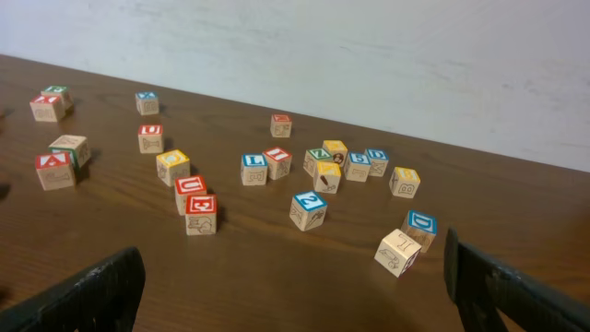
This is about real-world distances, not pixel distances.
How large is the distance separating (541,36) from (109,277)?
660 mm

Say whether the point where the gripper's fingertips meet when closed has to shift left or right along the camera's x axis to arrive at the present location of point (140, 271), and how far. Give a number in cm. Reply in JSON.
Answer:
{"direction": "left", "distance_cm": 4.6}

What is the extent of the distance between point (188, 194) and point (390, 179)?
0.976ft

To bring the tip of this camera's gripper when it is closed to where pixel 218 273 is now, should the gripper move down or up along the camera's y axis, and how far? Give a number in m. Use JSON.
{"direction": "down", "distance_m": 0.067}

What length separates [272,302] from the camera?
0.864 ft

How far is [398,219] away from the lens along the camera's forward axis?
0.383 m

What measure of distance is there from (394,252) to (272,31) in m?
0.439

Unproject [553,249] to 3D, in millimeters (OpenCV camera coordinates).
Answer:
(334, 109, 379)

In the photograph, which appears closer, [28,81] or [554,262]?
[554,262]

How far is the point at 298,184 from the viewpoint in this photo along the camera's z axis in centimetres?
41.4

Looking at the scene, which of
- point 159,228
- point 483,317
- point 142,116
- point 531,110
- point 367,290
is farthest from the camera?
point 531,110

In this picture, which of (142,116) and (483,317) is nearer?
(483,317)

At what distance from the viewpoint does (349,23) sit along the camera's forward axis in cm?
52.3

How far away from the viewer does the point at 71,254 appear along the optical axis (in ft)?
0.889

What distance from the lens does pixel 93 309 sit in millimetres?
69

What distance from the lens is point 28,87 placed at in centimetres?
54.2

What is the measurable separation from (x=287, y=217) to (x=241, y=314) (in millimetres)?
129

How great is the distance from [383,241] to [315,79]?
0.371 metres

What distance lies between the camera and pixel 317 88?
59.0 cm

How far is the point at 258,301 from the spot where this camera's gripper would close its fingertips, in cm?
18.9

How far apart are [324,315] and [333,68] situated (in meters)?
0.442

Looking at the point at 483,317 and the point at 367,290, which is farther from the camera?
the point at 367,290

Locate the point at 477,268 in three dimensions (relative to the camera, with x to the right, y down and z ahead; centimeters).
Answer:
(5.1, 2.9, 8.1)

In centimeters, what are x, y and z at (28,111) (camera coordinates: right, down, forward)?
(-41.9, -8.5, 47.0)

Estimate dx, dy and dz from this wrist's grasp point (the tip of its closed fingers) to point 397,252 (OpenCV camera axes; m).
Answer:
(0.105, 0.052, 0.201)

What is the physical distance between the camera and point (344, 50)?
0.546 m

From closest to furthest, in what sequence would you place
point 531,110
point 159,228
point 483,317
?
point 483,317 < point 159,228 < point 531,110
